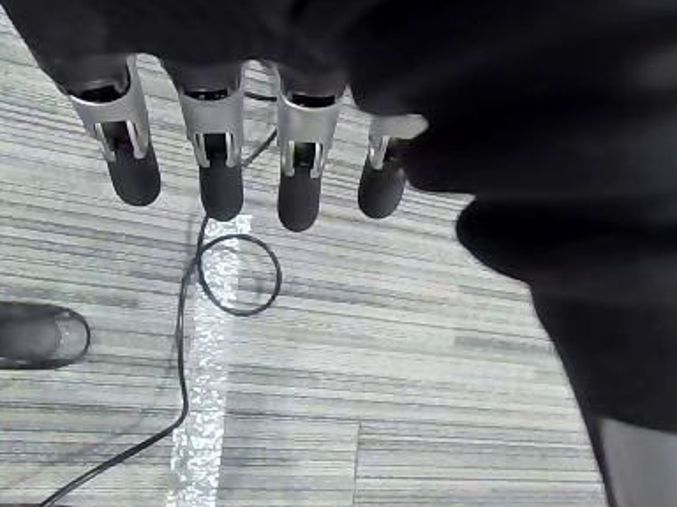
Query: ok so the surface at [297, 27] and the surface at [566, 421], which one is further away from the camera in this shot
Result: surface at [566, 421]
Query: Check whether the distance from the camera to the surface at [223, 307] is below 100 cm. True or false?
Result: true
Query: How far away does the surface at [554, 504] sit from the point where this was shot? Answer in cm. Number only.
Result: 90.8
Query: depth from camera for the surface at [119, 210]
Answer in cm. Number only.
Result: 58.4
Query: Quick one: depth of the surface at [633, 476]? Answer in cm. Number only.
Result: 7.8
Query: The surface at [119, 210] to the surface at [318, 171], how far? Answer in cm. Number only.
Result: 48.8
